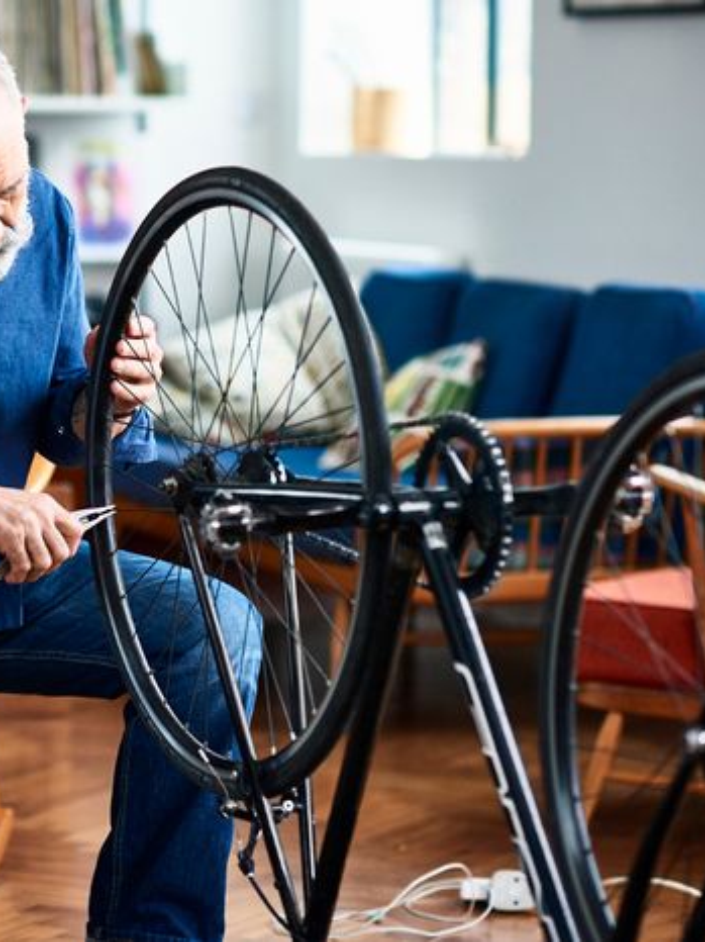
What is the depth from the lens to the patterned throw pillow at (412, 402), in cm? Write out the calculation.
Edge pixels: (336, 471), (479, 339)
Physical size across the line of sight ≈ 43.8 cm
Size in the image = √((479 − 336)² + (471 − 339)²) = 195 px
Focal length ≈ 2310 px
Depth = focal length × physical size / size in the image = 2310 × 43.8 / 195 = 518.9 cm
